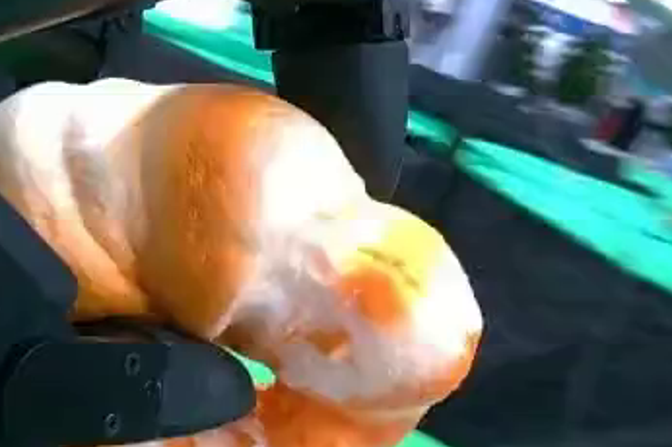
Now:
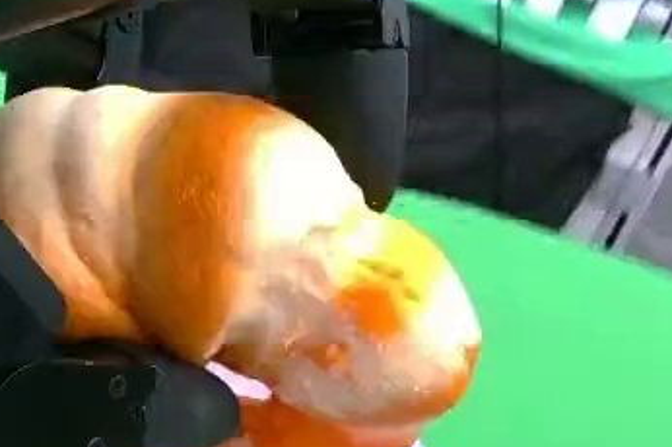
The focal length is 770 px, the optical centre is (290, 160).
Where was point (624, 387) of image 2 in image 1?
out of view
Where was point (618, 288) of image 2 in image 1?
out of view
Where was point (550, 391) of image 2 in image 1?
out of view
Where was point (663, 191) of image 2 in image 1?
out of view
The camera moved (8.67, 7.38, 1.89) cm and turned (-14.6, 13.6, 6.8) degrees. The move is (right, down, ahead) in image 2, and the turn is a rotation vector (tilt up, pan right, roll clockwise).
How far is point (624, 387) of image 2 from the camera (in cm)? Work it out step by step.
Match in image 1: out of view, so can't triangulate
Estimated depth ≈ 36.0 cm
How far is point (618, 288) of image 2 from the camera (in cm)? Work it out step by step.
Match in image 1: out of view, so can't triangulate
Estimated depth ≈ 46.3 cm
